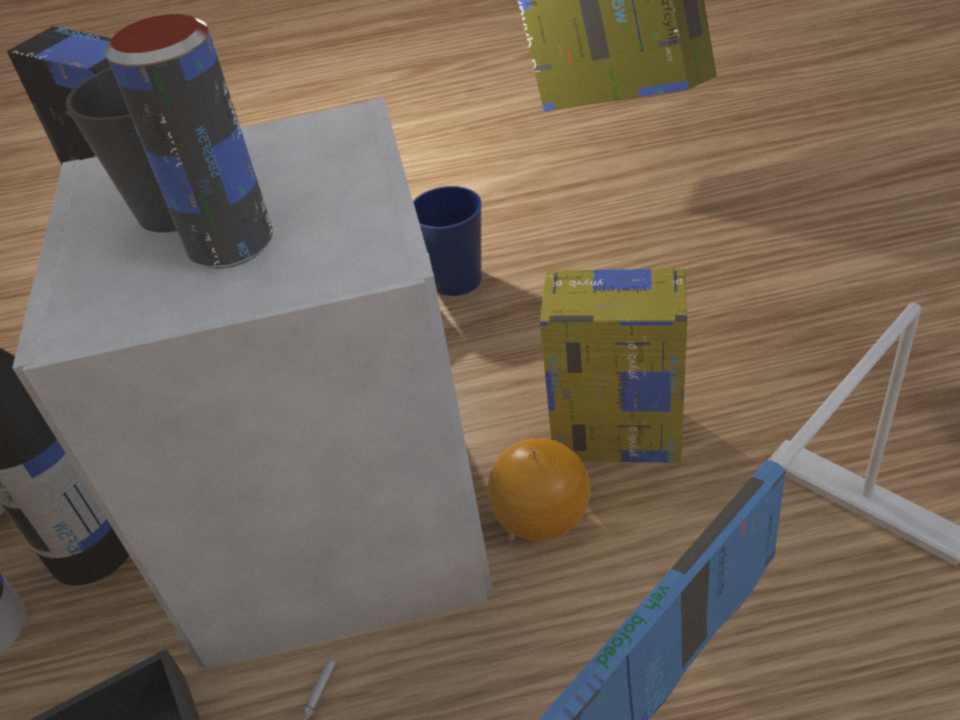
Input: Please estimate how far the can at pixel (192, 137) lies from the box at pixel (616, 362). A rough figure will do.
Output: 379mm
Input: What's the camera depth reading for pixel (111, 363)? A rough figure will do.
Output: 518mm
Input: From this vantage point, how far off is the box at pixel (616, 362)? A rough figure will do.
Output: 746mm
Input: Range to pixel (342, 511)? A rough figure will do.
Output: 637mm
Input: Depth-wise, how much farther is the cup at pixel (453, 241) than the can at pixel (192, 137)? A rough figure will do.
Output: 468mm
Input: Need to know the nearer one: pixel (872, 474) or pixel (432, 192).
Output: pixel (872, 474)
